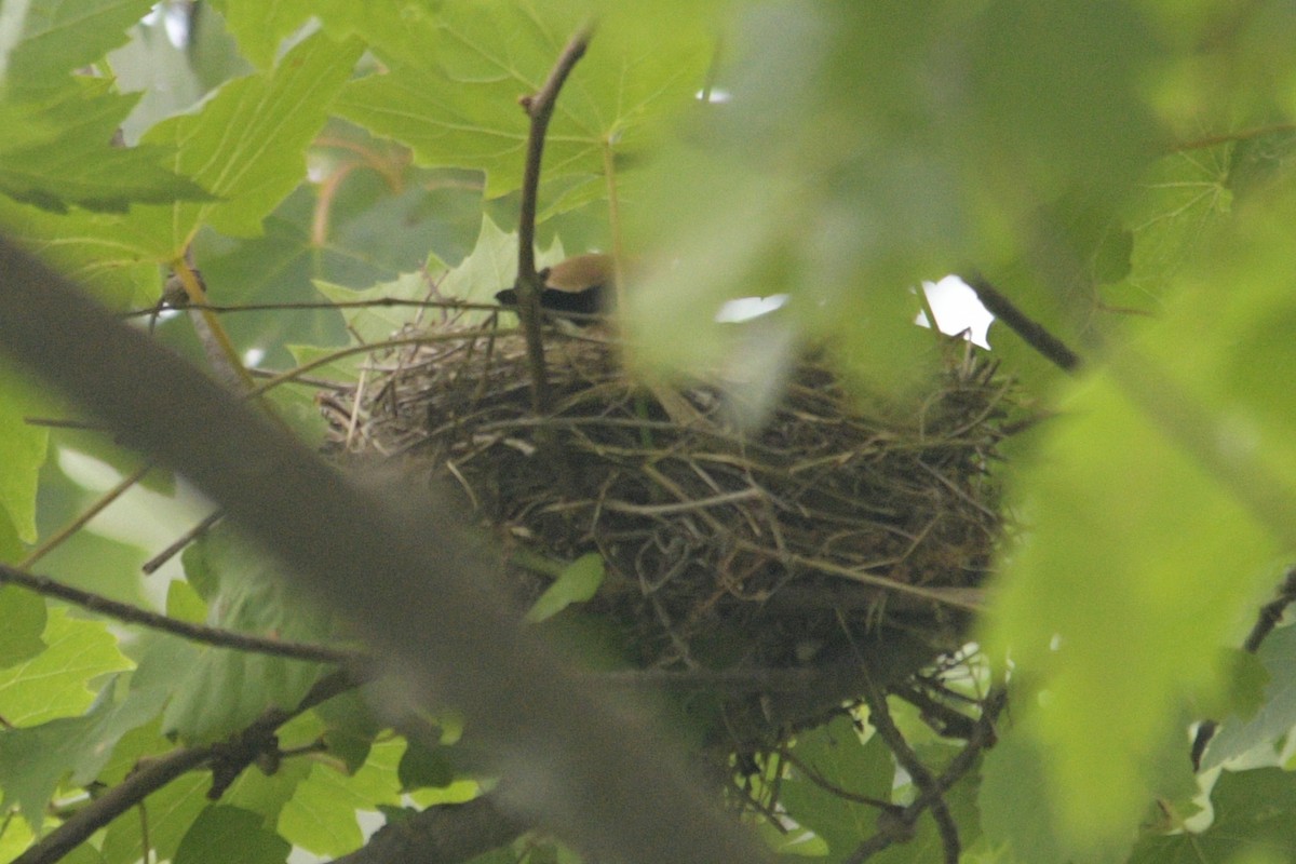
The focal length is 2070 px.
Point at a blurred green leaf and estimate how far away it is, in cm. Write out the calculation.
Location: (251, 140)
Opposite edges: (162, 239), (351, 41)
Apparent span = sqrt((351 - 162)**2 + (239 - 41)**2) = 274 px
Actual span ~ 5.7 cm
Distance from the camera = focal length * actual span / apparent span = 2070 * 5.7 / 274 = 43.1 cm
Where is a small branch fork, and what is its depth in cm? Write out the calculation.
Location: (526, 215)
Opposite edges: (534, 409), (581, 28)
Apparent span = sqrt((581 - 534)**2 + (409 - 28)**2) = 384 px
Actual span ~ 7.3 cm
Distance from the camera = focal length * actual span / apparent span = 2070 * 7.3 / 384 = 39.4 cm
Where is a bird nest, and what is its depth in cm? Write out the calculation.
Location: (715, 512)
Opposite edges: (332, 403), (974, 595)
Apparent span = sqrt((974 - 332)**2 + (595 - 403)**2) = 670 px
Actual span ~ 14.4 cm
Distance from the camera = focal length * actual span / apparent span = 2070 * 14.4 / 670 = 44.5 cm
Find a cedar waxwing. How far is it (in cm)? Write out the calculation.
Location: (575, 286)
Opposite edges: (497, 300), (615, 278)
Apparent span = sqrt((615 - 497)**2 + (300 - 278)**2) = 120 px
Actual span ~ 3.1 cm
Distance from the camera = focal length * actual span / apparent span = 2070 * 3.1 / 120 = 53.5 cm
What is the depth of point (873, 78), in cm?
22.6
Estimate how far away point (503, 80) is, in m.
0.444
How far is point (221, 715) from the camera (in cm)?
43.5
